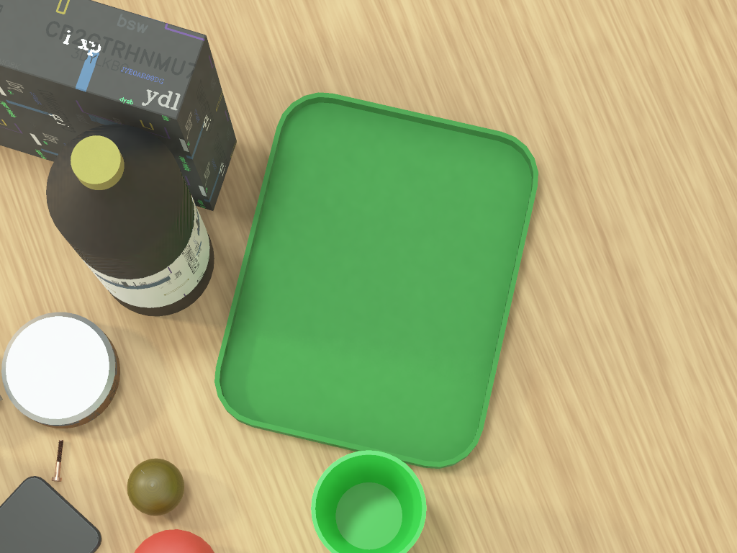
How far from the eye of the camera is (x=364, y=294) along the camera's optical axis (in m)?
1.360

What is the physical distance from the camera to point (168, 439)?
1342 mm

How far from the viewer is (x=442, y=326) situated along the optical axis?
135.5 centimetres

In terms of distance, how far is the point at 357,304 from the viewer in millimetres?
1358

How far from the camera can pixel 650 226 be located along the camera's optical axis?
1.372 meters

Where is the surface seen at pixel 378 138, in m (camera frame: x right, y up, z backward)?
(0.008, 0.108, -1.383)

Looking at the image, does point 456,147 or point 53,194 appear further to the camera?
point 456,147

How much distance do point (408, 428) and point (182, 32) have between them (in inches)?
14.75

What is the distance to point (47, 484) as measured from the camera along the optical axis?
4.360 ft

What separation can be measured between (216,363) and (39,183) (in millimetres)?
202

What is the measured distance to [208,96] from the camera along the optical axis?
3.945 ft

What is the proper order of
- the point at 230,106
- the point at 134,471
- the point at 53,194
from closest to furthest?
the point at 53,194, the point at 134,471, the point at 230,106

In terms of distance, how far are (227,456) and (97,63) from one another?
353mm

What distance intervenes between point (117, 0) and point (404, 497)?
1.499 feet

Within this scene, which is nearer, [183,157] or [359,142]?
[183,157]

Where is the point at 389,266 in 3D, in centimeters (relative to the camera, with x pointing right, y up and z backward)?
(1.6, 0.7, -136.4)

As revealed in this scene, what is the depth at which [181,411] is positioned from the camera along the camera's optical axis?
1346mm
